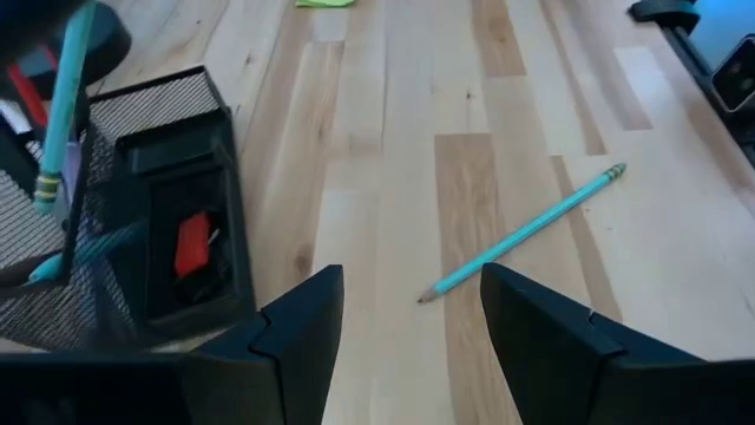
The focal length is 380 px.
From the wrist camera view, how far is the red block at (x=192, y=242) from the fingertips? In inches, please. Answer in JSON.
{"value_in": 7.9}
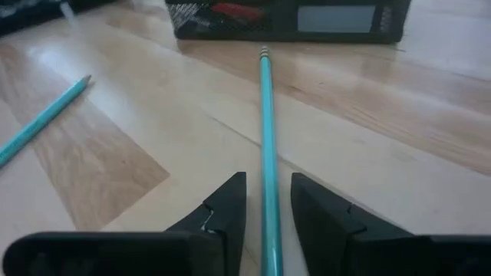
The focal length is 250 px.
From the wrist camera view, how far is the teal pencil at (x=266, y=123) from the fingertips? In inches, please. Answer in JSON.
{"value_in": 1.1}
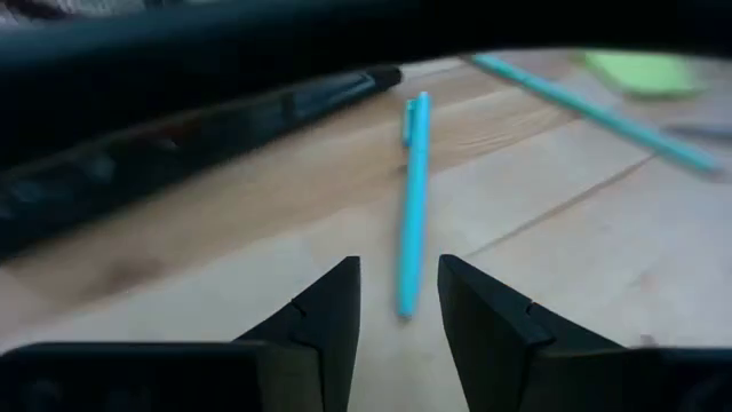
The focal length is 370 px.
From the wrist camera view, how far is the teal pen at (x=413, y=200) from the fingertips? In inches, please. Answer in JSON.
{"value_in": 2.4}
